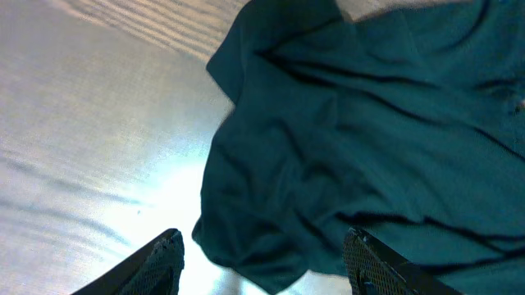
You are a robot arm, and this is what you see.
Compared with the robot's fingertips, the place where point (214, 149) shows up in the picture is higher.
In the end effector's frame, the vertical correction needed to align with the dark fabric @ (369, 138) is 64 millimetres down.
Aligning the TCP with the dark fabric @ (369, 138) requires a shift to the right.
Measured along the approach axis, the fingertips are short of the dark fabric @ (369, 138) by 234 millimetres.
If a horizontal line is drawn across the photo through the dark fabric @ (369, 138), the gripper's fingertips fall below it.
